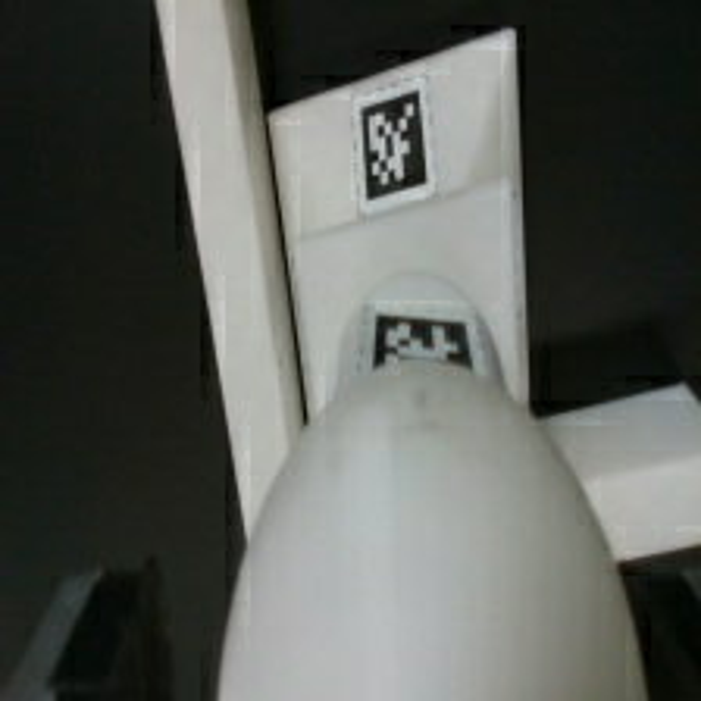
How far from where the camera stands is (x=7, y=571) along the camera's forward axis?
8.91 inches

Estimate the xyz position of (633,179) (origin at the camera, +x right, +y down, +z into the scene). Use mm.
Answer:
(100, -33, 178)

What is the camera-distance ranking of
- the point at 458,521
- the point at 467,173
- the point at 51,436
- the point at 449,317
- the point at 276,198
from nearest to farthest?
the point at 458,521, the point at 449,317, the point at 467,173, the point at 276,198, the point at 51,436

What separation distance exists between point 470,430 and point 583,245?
0.141 metres

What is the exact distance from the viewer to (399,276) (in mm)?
123

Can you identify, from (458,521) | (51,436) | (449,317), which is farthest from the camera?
(51,436)

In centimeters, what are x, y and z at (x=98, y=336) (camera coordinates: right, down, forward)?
(-10.4, -0.2, 20.1)

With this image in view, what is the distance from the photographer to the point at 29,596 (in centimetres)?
22.9

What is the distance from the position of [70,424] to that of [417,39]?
167 mm

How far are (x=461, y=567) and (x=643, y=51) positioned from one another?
0.522ft

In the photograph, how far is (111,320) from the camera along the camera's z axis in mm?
200

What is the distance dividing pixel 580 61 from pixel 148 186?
0.519 ft

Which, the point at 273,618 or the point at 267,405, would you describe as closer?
the point at 273,618

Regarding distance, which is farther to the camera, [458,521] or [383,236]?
[383,236]

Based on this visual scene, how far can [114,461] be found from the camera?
212 millimetres

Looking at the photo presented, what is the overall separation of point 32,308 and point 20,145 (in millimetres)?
37

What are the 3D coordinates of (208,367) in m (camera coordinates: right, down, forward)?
(-0.060, 0.005, 0.202)

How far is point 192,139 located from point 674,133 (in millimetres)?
164

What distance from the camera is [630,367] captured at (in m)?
0.192

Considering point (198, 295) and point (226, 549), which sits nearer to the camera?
point (198, 295)

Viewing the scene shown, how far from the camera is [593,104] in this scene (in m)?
0.174

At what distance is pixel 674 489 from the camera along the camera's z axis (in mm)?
167

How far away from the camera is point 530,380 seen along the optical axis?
0.195m
